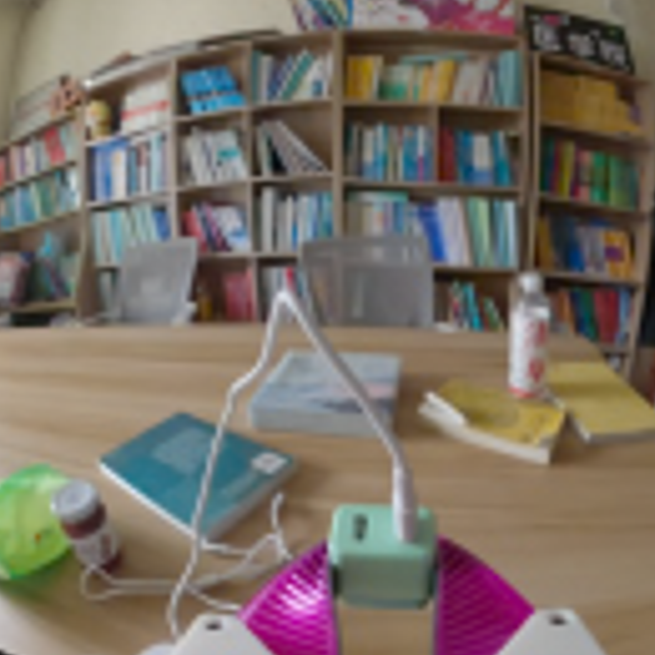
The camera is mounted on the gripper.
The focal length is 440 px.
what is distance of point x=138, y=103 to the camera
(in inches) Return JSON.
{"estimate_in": 77.7}

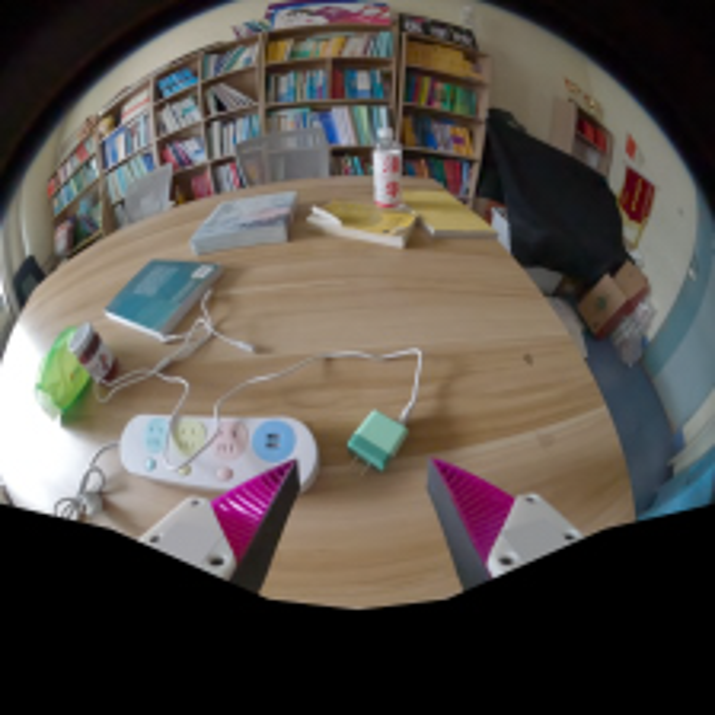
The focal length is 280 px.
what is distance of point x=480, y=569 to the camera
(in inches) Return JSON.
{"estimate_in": 2.4}

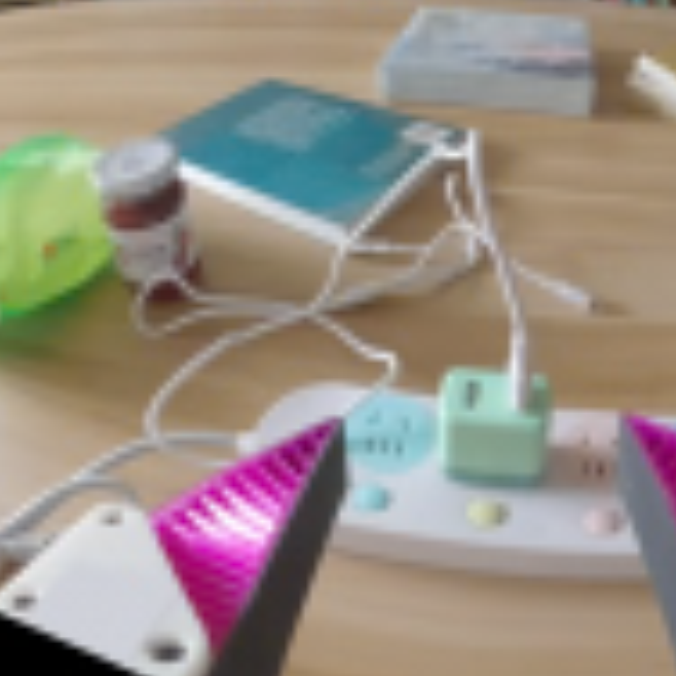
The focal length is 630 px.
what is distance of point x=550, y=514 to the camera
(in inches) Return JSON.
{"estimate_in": 9.4}

